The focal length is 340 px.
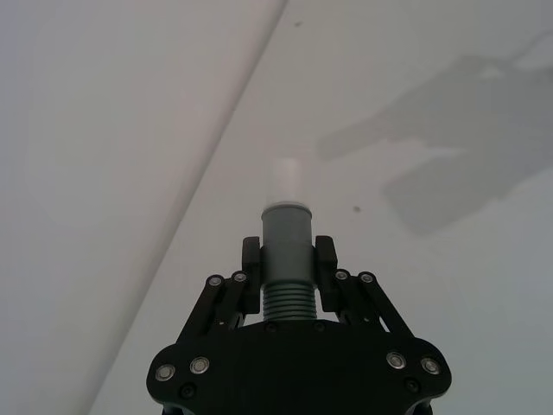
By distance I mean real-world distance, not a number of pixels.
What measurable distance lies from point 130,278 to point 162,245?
3.8 centimetres

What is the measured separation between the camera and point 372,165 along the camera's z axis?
285 mm

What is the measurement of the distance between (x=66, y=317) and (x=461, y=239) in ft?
1.000

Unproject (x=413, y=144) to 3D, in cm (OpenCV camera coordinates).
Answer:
(11.7, -5.4, 28.7)

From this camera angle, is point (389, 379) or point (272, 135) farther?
point (272, 135)

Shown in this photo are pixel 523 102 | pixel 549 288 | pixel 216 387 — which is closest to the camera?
pixel 216 387

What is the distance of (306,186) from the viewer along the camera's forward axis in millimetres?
289

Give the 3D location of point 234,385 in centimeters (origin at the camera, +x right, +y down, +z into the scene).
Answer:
(-1.0, 4.5, 8.6)

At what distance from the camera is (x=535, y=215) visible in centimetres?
23.0

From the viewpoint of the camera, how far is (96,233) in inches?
11.18

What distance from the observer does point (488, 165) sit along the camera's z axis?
259 mm

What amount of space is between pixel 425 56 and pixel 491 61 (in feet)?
0.197

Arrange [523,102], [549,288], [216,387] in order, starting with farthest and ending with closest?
[523,102], [549,288], [216,387]

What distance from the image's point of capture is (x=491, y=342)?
0.194m

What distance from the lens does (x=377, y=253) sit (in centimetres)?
24.0

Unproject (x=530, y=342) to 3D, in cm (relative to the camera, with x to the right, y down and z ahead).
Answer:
(14.4, 7.6, 19.0)

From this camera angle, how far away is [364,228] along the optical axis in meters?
0.254

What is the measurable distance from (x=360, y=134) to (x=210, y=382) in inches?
10.41

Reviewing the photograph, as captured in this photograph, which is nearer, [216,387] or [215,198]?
[216,387]

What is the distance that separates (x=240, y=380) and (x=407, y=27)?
41.7 centimetres

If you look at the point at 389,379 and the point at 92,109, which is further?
the point at 92,109

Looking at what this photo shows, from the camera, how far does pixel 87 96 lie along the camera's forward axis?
266mm

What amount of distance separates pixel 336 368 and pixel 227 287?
0.062 m
